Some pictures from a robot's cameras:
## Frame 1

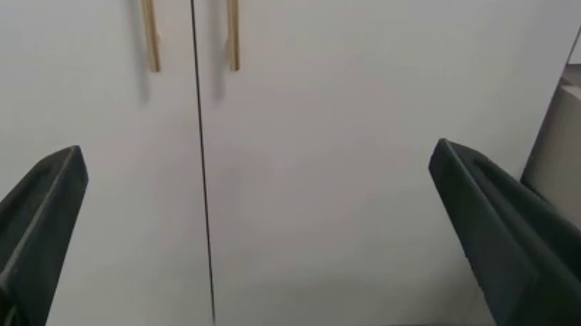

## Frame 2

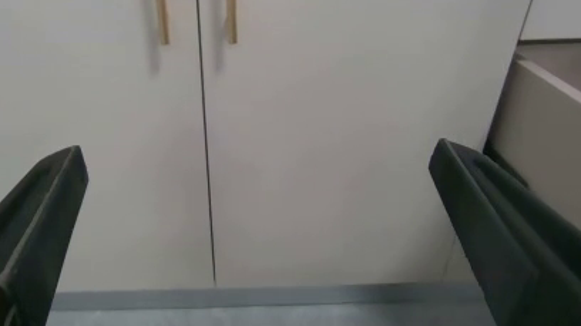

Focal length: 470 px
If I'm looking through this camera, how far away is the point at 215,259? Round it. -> 31 inches
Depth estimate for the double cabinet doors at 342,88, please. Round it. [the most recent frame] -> 25 inches
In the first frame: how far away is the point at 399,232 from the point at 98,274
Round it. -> 17 inches
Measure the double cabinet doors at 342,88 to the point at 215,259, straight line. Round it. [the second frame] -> 14 inches
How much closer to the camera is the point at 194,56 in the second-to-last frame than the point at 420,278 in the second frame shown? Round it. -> 15 inches
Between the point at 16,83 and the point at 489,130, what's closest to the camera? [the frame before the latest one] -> the point at 16,83
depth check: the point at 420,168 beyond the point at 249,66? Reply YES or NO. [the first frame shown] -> YES
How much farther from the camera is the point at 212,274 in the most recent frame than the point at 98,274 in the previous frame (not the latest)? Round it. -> 6 inches
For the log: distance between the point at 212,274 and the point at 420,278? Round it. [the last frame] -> 15 inches
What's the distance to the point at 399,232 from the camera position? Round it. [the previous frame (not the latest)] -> 26 inches
